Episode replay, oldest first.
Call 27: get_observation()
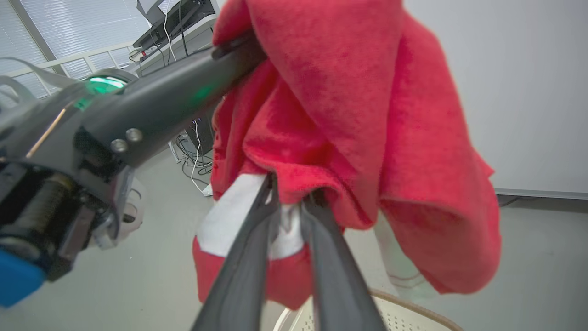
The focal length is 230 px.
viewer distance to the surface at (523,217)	0.58 metres
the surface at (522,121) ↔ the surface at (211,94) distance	0.68 metres
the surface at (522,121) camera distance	0.48 metres
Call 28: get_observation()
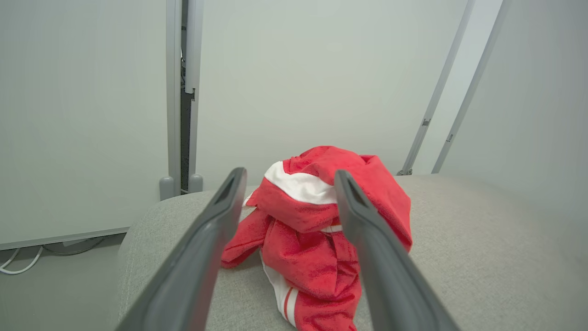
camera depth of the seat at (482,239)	0.38 metres
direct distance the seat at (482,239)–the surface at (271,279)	0.38 metres
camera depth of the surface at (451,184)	0.60 metres
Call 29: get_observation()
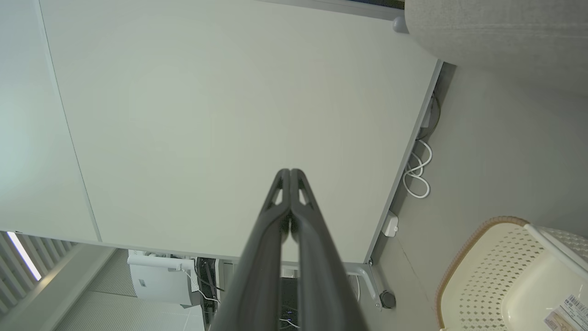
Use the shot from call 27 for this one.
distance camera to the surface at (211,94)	0.09 metres
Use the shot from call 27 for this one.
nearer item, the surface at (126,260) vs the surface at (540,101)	the surface at (540,101)
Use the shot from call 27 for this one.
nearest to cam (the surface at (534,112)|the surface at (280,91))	the surface at (280,91)
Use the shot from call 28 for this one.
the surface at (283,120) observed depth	0.75 metres
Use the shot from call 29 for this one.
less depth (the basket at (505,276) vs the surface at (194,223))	the basket at (505,276)
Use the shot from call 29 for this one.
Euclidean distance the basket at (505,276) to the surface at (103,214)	1.28 metres
